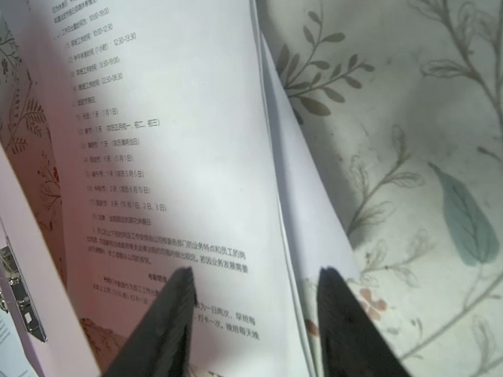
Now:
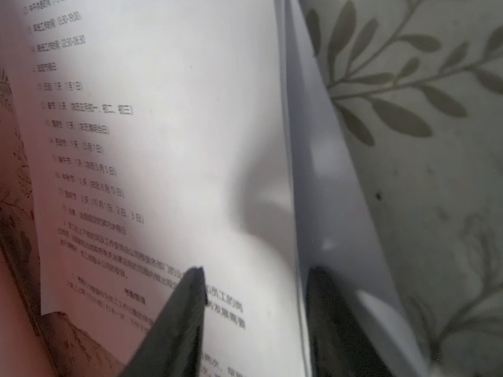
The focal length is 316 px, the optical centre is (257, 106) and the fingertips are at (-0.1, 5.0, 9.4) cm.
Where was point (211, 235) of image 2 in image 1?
[220, 204]
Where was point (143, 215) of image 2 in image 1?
[165, 204]
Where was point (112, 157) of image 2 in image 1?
[140, 162]
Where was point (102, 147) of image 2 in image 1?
[133, 156]
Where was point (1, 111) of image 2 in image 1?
[29, 137]
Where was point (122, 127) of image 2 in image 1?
[150, 136]
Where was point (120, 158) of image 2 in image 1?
[148, 161]
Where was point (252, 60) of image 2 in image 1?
[240, 79]
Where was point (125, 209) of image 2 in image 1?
[150, 203]
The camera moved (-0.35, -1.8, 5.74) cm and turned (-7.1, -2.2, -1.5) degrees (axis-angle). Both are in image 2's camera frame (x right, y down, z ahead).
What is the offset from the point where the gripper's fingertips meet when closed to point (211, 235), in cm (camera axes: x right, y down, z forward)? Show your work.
Same point in image 1: (220, 204)
Lens distortion: small
With the camera's turn undone = (220, 204) rotated by (7.1, 2.2, 1.5) degrees = (231, 161)
Parallax in y = 161 - 235 = -74 px
Pixels from centre = 161 - 106 = 55 px
Depth = (focal length * move down - pixels from centre * move ahead) / parallax = (316 * (-1.8) - 55 * 5.74) / (-74) = (-568.8 - 315.7) / (-74) = -884.5 / (-74) = 12.0 cm
Right of the camera ≈ -1.7 cm
Down from the camera ≈ 4.6 cm
From the fingertips = (right, down, depth) - fingertips = (-1.7, 4.6, 12.0) - (-0.1, 5.0, 9.4) = (-1.6, -0.4, 2.6) cm
If I closed now, would that point be between the fingertips? no
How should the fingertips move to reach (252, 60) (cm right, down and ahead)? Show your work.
Same point in image 1: (240, 79)
Lens distortion: small
With the camera's turn undone = (240, 79) rotated by (7.1, 2.2, 1.5) degrees = (253, 39)
Parallax in y = 39 - 60 = -21 px
Pixels from centre = 39 - 106 = -67 px
Depth = (focal length * move down - pixels from centre * move ahead) / parallax = (316 * (-1.8) - (-67) * 5.74) / (-21) = (-568.8 - (-384.58)) / (-21) = -184.22 / (-21) = 8.8 cm
Right of the camera = (x - centre x) * depth / focal length = (252 - 257) * 8.8 / 316 = -0.1 cm
Down from the camera = (y - centre y) * depth / focal length = (60 - 106) * 8.8 / 316 = -1.3 cm
From the fingertips = (right, down, depth) - fingertips = (-0.1, -1.3, 8.8) - (-0.1, 5.0, 9.4) = (0.0, -6.3, -0.6) cm
If I closed now, would that point be between the fingertips? no
